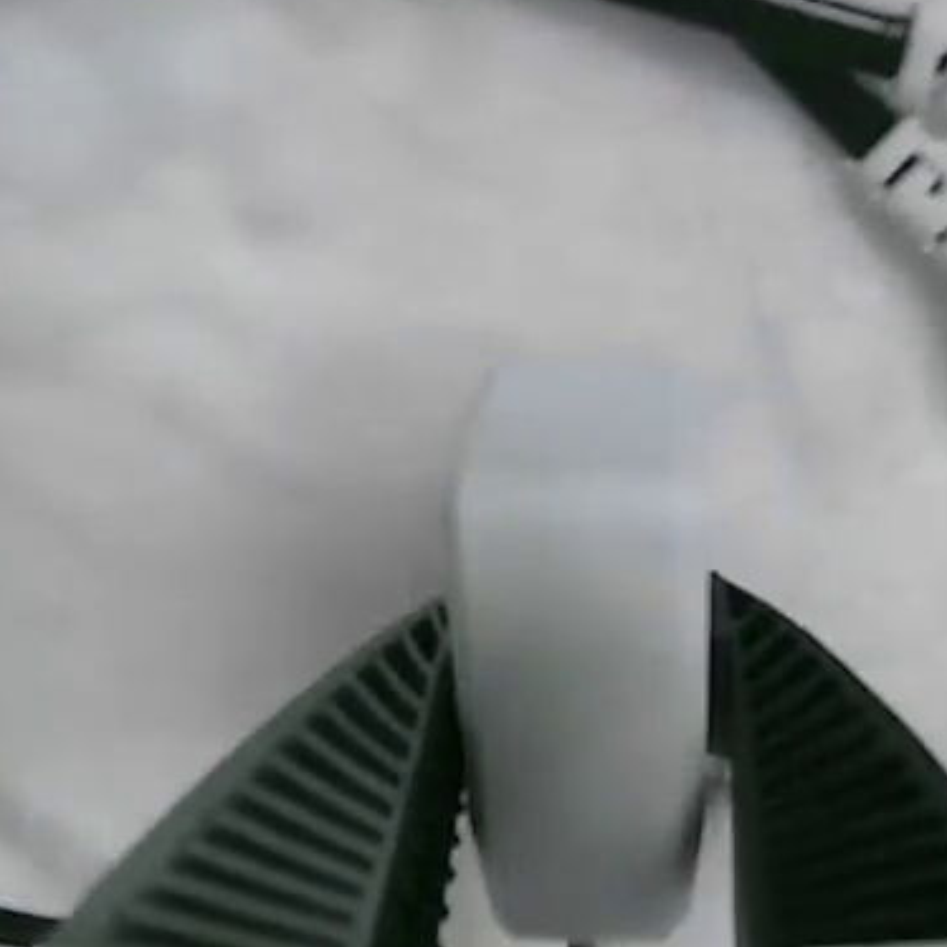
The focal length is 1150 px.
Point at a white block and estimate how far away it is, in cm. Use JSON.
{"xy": [573, 507], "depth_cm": 9.7}
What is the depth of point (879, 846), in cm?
8.6
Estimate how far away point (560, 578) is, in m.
0.099
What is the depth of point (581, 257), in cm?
10.8
